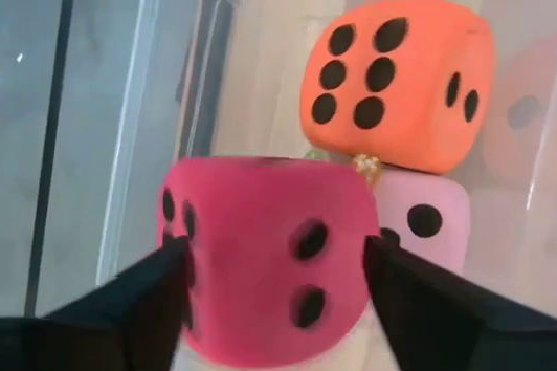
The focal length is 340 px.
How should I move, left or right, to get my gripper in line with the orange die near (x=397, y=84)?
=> Right
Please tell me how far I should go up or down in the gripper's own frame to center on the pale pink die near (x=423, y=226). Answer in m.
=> 0.021 meters down
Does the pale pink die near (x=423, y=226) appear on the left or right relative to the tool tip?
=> Right
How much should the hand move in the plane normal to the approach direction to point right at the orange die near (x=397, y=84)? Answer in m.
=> 0.067 meters right and 0.048 meters up
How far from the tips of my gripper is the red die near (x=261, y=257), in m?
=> 0.008 meters
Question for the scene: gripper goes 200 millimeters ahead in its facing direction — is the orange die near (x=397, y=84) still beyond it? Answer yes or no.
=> No
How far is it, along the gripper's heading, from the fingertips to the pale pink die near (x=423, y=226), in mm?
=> 60 millimeters
